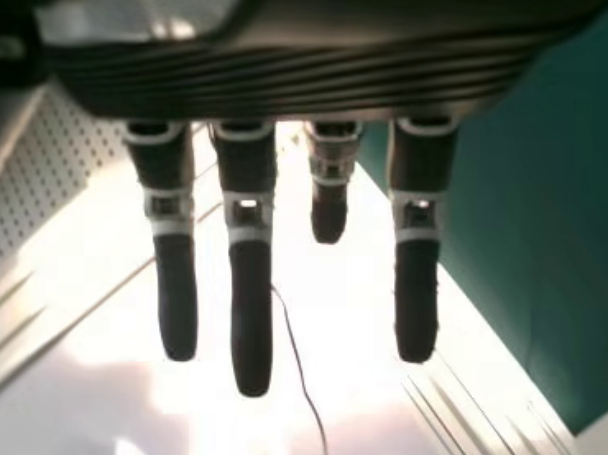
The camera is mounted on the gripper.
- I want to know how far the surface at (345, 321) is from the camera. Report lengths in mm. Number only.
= 698
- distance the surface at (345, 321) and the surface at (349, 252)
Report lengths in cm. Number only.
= 8.2
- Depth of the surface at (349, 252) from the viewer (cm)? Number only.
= 72.3
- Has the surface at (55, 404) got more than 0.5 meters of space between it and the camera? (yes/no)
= yes
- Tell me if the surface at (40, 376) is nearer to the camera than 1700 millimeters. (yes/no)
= yes
